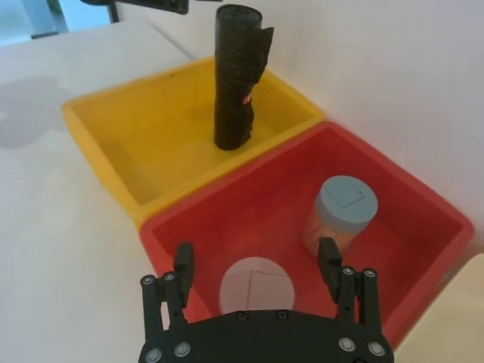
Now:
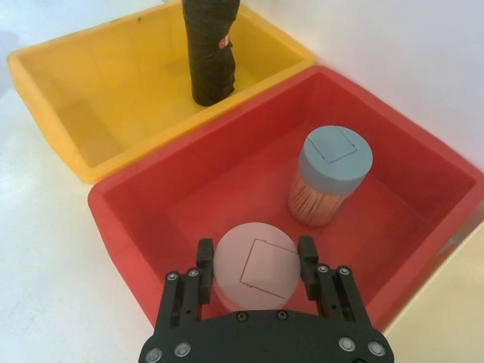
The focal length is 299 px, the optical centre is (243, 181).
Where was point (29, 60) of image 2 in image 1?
[79, 109]
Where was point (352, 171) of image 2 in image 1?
[360, 215]
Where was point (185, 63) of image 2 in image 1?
[207, 111]
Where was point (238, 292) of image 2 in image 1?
hidden
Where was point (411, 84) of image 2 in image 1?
[406, 141]
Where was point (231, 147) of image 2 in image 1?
[252, 190]
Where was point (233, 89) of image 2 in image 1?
[250, 136]
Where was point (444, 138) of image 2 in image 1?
[435, 187]
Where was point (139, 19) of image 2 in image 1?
[172, 75]
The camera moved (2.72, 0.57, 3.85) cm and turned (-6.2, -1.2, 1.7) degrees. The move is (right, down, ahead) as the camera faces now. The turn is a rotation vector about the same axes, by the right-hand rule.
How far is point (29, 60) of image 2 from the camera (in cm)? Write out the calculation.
Match in image 1: (79, 109)
Lens distortion: small
Corrected for the turn = (79, 109) rotated by (6.2, 1.2, -1.7) degrees = (79, 80)
Parallax in x = 79 - 29 = 50 px
Pixels from centre = 79 - 243 = -164 px
Depth = (focal length · move right - pixels from centre · move ahead) / parallax = (299 · 2.72 - (-164) · 3.85) / 50 = (813.28 - (-631.4)) / 50 = 1444.68 / 50 = 28.9 cm
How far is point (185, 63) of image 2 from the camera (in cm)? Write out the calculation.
Match in image 1: (207, 111)
Lens distortion: small
Corrected for the turn = (207, 111) rotated by (6.2, 1.2, -1.7) degrees = (210, 77)
Parallax in x = 210 - 185 = 25 px
Pixels from centre = 210 - 243 = -33 px
Depth = (focal length · move right - pixels from centre · move ahead) / parallax = (299 · 2.72 - (-33) · 3.85) / 25 = (813.28 - (-127.05)) / 25 = 940.33 / 25 = 37.6 cm
